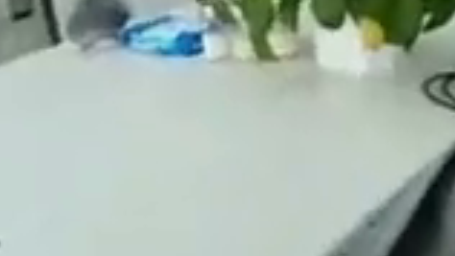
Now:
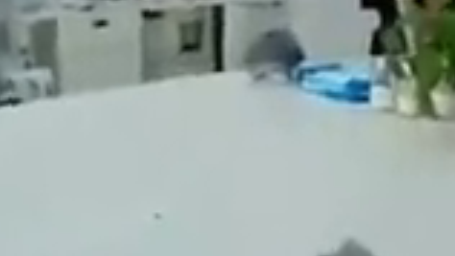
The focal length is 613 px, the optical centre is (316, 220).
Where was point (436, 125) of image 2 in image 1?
[278, 67]
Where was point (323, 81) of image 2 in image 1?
[153, 39]
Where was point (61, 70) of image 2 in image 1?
out of view
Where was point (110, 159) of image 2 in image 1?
out of view
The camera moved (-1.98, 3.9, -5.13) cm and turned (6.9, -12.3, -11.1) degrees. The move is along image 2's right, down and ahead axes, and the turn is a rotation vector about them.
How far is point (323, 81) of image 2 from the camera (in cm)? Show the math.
Same point in image 1: (153, 39)
Lens distortion: too large to triangulate
Estimated depth ≈ 107.2 cm
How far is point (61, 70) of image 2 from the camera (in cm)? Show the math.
Same point in image 1: out of view, so can't triangulate
Estimated depth ≈ 251.2 cm
